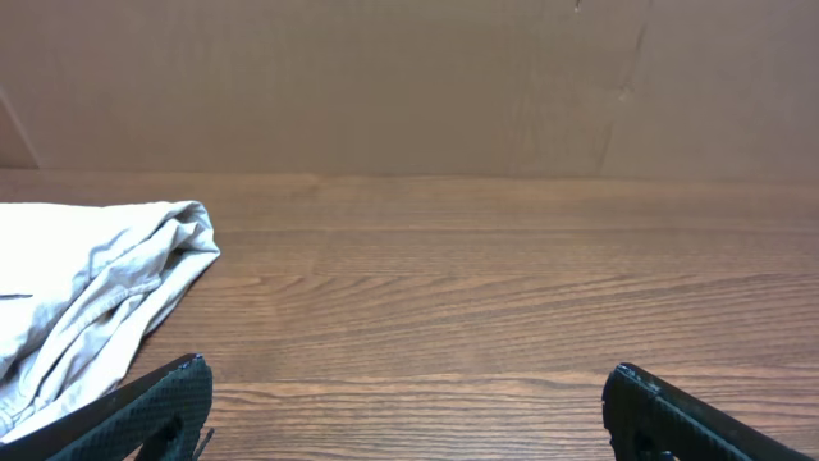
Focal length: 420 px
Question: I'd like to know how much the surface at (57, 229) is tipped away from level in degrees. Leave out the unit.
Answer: 8

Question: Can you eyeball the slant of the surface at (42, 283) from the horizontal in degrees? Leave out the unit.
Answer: 30

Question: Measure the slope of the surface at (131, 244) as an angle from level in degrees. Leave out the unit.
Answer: 30

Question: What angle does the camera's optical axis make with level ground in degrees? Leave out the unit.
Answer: 31

